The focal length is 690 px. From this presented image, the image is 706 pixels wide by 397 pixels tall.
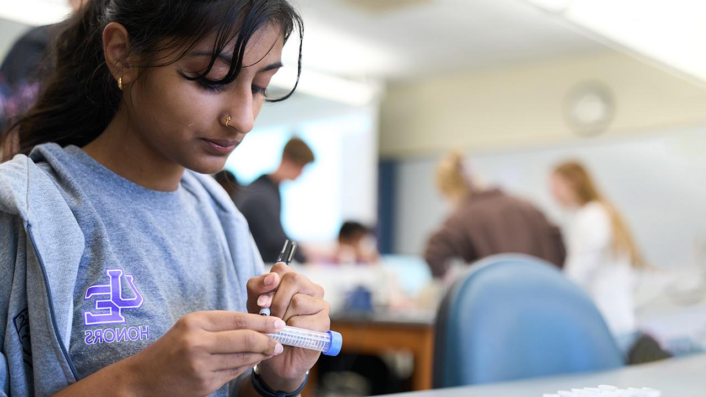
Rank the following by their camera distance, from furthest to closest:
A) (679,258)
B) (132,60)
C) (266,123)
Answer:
(266,123) > (679,258) > (132,60)

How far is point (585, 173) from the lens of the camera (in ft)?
11.6

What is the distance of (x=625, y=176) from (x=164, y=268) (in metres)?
4.51

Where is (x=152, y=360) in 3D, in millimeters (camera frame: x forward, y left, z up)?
(598, 174, -141)

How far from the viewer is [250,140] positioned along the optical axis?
5172 millimetres

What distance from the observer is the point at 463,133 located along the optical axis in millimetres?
5695

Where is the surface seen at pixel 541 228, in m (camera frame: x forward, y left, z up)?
(3.49, -0.95, -0.15)

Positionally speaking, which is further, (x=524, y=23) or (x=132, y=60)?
(x=524, y=23)

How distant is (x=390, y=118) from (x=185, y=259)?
17.9 feet

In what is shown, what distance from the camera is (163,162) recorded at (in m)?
0.82

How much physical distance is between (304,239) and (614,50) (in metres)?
2.71

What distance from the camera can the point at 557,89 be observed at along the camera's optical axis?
5.23 metres

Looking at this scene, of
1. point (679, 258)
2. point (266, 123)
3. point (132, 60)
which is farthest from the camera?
point (266, 123)

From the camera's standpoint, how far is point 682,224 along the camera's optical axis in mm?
4535

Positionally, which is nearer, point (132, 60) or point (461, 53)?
point (132, 60)

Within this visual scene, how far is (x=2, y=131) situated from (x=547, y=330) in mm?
923

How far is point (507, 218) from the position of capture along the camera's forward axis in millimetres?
3424

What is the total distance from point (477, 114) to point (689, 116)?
161 centimetres

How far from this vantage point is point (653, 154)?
15.5 feet

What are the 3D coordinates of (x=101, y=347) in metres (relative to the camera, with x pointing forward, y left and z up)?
(0.72, 0.26, -0.15)

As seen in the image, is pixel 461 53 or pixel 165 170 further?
pixel 461 53

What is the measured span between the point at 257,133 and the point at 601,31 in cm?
394

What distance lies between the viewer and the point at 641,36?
4.96 ft
